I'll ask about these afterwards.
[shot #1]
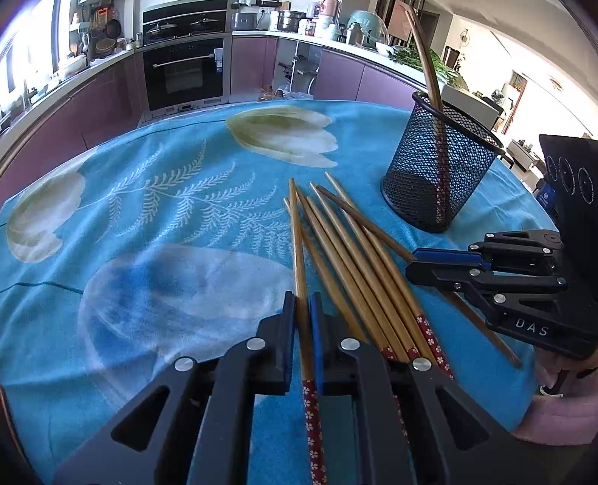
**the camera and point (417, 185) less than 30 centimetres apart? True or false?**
true

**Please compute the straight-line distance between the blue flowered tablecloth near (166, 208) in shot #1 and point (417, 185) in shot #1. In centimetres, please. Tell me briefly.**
Just about 19.8 centimetres.

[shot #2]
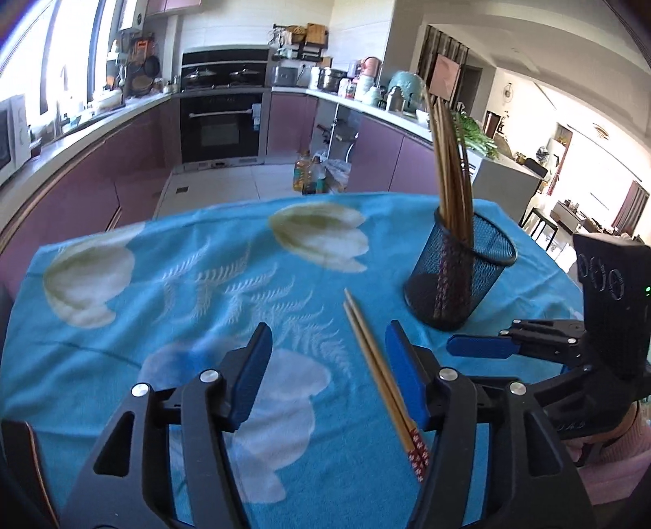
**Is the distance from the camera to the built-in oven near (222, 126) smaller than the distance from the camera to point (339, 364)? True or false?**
false

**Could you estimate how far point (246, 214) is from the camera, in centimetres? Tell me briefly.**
Its depth is about 29.1 centimetres.

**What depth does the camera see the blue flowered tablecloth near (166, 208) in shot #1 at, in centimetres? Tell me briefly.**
Roughly 15.6 centimetres from the viewpoint.

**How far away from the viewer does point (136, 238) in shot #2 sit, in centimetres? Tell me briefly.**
I'd estimate 22.6 centimetres.

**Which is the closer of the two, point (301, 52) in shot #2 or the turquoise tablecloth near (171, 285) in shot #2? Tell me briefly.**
The turquoise tablecloth near (171, 285) in shot #2 is in front.

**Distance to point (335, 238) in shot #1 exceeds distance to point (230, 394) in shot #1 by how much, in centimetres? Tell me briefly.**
It's 10.2 centimetres farther away.

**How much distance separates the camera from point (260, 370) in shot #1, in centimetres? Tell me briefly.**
7.1 centimetres from the camera.

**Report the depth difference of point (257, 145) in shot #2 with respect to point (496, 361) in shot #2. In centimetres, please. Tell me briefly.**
My estimate is 195.8 centimetres.

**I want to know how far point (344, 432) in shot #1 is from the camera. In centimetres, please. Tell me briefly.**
Close to 8.7 centimetres.

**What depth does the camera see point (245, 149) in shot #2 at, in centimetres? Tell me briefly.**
Looks like 214.5 centimetres.

